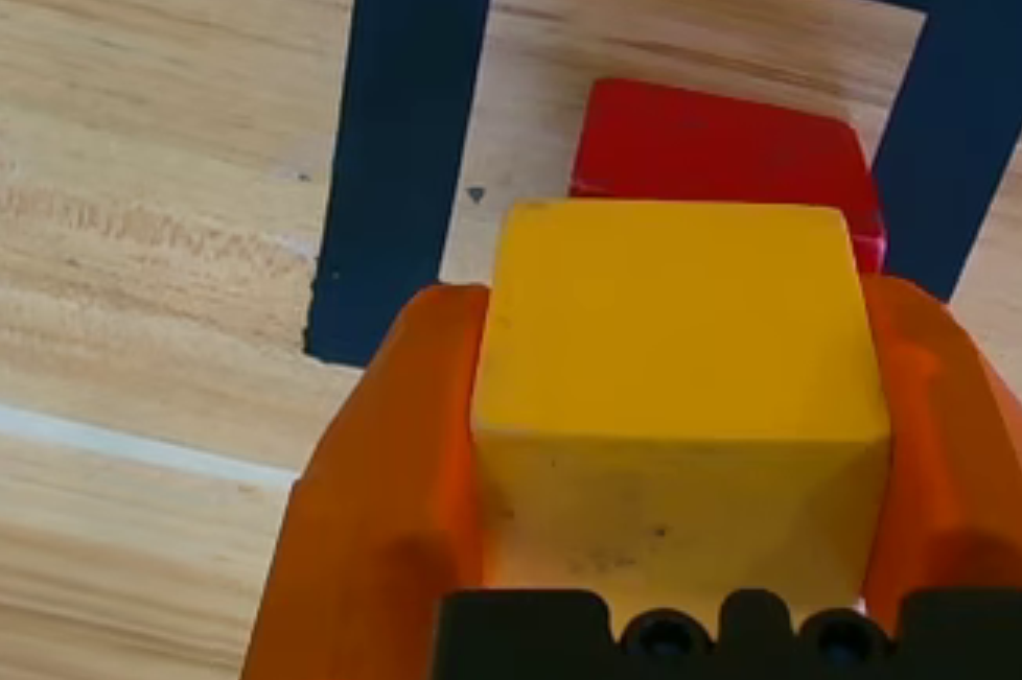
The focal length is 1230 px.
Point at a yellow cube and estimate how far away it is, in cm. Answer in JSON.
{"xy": [681, 361], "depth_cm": 12.2}
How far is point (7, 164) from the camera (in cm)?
19.9
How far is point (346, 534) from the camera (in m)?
0.102
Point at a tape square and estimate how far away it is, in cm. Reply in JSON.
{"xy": [421, 42], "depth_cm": 18.5}
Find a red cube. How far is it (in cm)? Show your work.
Position in the image: (728, 155)
Edges: (585, 126), (879, 202)
Size in the image = sqrt((879 - 585)**2 + (202 - 126)**2) = 304 px
Actual size ~ 4.1 cm
Distance from the camera = focal length * actual size / size in the image = 1230 * 4.1 / 304 = 16.6 cm
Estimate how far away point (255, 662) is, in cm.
9.2
